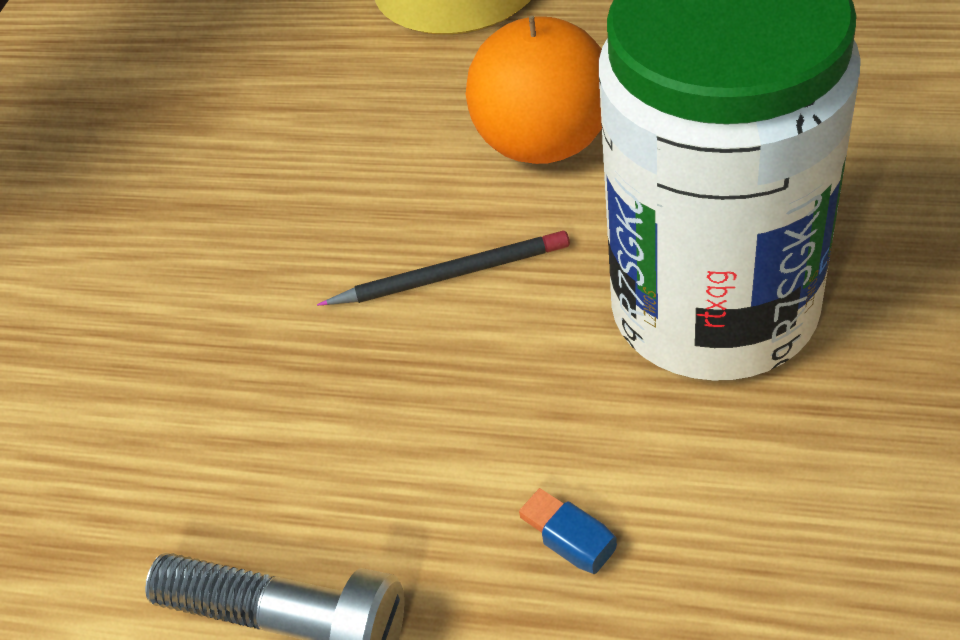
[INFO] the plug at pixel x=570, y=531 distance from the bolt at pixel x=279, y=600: 108 mm
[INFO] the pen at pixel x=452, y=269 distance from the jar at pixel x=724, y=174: 173 mm
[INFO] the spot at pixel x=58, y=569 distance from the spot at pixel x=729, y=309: 282 mm
